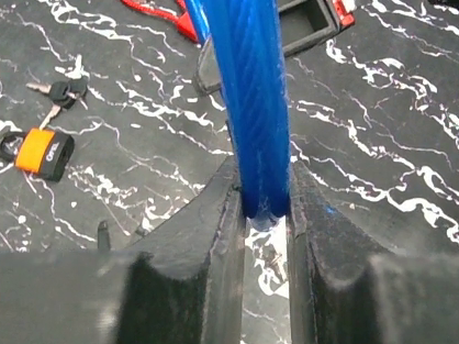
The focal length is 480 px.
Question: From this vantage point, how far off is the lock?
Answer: About 46.8 cm

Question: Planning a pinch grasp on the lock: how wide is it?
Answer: About 4.5 cm

